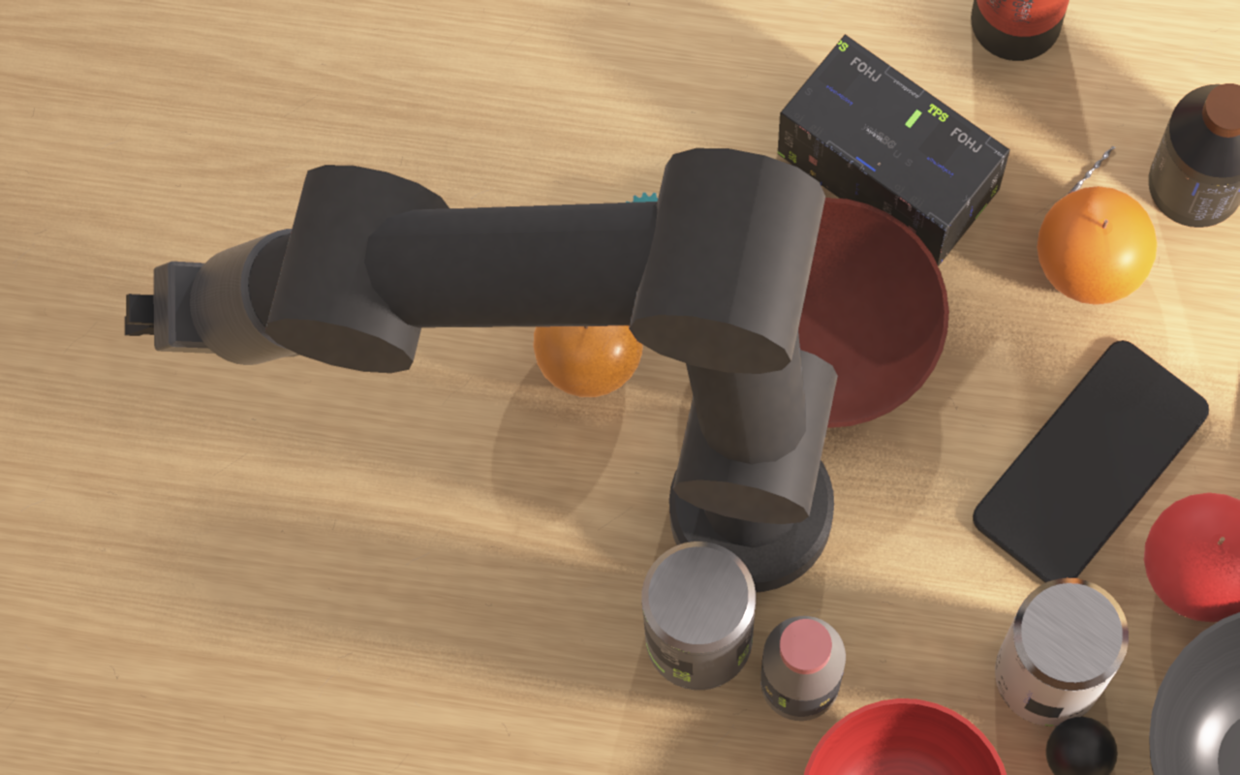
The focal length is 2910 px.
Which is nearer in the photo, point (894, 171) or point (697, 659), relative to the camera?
point (697, 659)

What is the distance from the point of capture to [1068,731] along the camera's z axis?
5.708 feet

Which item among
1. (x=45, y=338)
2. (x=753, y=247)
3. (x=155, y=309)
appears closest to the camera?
(x=753, y=247)

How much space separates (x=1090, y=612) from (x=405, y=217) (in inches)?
19.14

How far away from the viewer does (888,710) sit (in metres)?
1.747

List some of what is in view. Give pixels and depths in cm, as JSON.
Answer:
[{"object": "bottle", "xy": [802, 667], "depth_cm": 168.0}, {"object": "ball", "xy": [1081, 748], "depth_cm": 173.2}]

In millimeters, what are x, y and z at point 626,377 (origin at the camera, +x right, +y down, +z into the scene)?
(4, -6, 1814)

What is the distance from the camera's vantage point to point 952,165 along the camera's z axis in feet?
5.939

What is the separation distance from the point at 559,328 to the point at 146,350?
0.901ft

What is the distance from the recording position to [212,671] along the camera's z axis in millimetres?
1804

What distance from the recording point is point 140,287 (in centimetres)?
187.9

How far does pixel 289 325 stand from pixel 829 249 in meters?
0.499

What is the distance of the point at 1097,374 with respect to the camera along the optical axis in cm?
183.5

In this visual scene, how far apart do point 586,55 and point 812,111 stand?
17.6cm

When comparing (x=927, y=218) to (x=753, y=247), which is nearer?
(x=753, y=247)

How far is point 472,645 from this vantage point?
1.804 m

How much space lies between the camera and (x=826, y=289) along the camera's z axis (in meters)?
1.861

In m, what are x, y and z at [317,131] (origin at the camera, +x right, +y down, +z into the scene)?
(-0.198, -0.168, 1.907)
